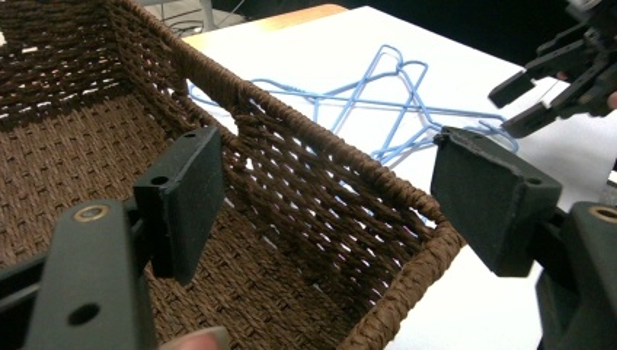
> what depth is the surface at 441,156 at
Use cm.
10.5 centimetres
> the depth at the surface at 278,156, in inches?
7.7 inches
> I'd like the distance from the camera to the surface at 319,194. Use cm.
17.7 centimetres
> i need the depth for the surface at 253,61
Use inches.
17.9 inches
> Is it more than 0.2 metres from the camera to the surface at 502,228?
nope
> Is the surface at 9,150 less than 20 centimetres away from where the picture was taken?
nope
